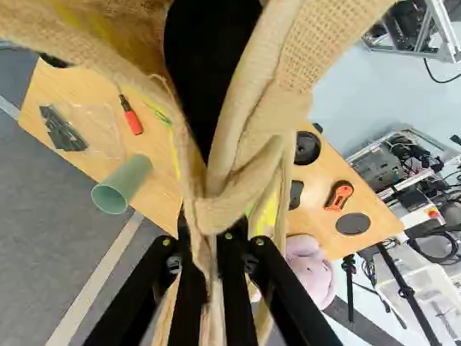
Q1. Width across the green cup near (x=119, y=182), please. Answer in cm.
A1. 7.7 centimeters

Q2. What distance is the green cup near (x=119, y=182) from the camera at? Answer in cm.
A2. 48.6 centimeters

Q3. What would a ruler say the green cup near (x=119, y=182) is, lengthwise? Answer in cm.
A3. 18.3 centimeters

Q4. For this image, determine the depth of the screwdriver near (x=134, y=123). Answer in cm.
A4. 54.9 centimeters

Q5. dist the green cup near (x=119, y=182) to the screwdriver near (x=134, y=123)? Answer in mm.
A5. 164 millimeters

